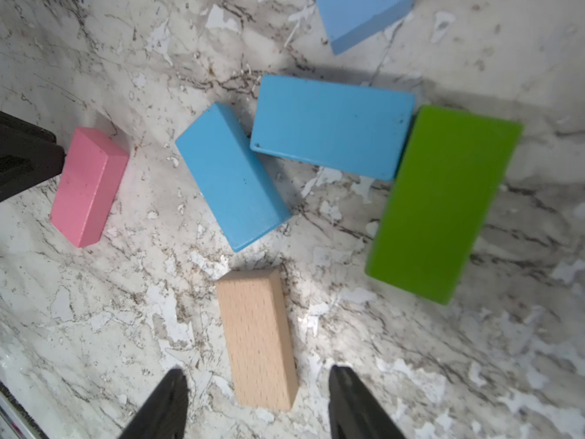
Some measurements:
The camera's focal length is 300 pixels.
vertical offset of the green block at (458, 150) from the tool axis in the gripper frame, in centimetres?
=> up by 6.3 cm
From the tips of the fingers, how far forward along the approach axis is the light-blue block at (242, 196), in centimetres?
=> around 5.9 cm
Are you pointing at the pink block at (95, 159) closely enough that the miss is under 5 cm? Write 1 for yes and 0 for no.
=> 0
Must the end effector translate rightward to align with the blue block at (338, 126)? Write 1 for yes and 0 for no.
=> 1
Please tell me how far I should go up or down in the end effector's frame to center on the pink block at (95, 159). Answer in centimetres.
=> up by 4.3 cm
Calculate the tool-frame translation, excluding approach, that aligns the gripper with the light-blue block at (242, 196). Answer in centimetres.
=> left by 0.5 cm; up by 3.8 cm
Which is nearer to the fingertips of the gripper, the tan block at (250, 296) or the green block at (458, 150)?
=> the tan block
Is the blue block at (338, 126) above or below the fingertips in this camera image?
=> above
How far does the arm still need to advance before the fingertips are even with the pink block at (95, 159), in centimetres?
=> around 9.3 cm
